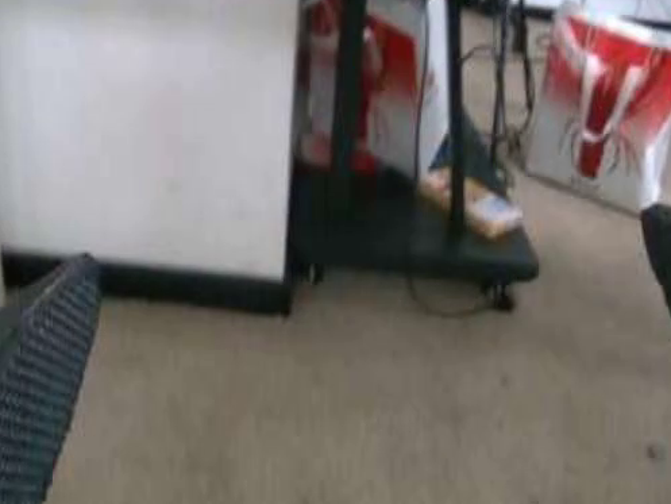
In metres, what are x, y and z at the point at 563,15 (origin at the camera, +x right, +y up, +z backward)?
(0.518, 0.398, -1.480)

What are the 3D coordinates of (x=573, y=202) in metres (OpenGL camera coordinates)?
(0.542, 0.085, -1.509)

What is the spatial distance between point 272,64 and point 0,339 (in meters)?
0.834

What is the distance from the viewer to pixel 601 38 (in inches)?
56.48

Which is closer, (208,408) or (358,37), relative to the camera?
(208,408)

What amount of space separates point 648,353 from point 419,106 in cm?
47.5

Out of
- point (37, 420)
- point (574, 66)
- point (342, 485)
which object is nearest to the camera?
point (37, 420)

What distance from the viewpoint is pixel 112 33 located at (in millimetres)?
874

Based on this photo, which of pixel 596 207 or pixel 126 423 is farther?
pixel 596 207

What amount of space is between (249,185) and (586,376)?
55.0 centimetres

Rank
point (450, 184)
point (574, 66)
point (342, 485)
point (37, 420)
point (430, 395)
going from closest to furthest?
point (37, 420), point (342, 485), point (430, 395), point (450, 184), point (574, 66)

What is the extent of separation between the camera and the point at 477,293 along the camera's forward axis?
3.779ft

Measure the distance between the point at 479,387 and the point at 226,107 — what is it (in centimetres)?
47.0

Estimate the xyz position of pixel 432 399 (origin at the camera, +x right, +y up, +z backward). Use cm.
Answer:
(13.8, -15.4, -93.6)

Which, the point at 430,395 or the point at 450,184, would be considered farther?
the point at 450,184

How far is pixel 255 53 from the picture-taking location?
35.06 inches

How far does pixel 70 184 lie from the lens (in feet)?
3.122

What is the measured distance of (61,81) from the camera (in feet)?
2.936

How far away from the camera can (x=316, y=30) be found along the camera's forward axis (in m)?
1.107

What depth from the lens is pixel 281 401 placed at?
0.894 m

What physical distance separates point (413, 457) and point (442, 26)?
0.523 metres

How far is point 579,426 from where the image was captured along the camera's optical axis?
931 mm

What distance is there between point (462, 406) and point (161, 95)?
0.529 metres
